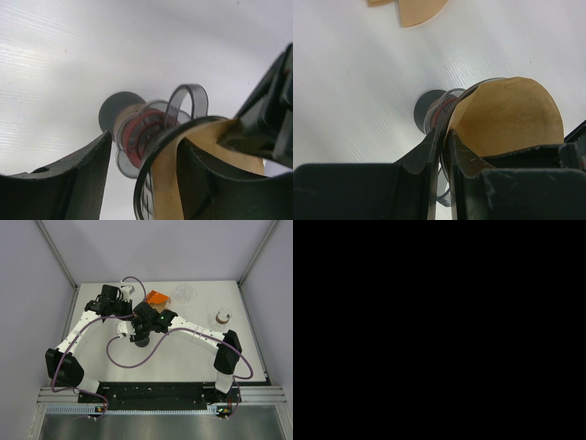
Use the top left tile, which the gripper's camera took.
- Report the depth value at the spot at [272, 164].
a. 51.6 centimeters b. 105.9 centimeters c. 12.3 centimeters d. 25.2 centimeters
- a
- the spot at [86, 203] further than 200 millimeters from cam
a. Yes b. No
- b
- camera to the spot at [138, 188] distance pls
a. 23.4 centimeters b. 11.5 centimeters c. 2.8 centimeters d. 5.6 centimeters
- b
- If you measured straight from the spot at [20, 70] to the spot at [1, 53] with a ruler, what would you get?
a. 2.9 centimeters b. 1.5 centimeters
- a
